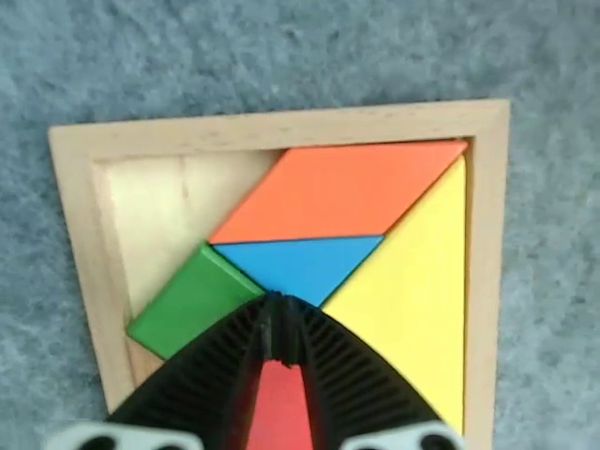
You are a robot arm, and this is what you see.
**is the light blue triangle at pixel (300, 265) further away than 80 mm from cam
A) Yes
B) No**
A) Yes

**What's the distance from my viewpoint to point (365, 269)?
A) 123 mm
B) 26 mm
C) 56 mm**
A) 123 mm

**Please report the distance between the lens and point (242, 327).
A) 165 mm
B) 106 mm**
B) 106 mm

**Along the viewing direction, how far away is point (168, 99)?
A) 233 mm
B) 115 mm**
B) 115 mm

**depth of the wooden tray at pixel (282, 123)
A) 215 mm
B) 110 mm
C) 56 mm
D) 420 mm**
B) 110 mm

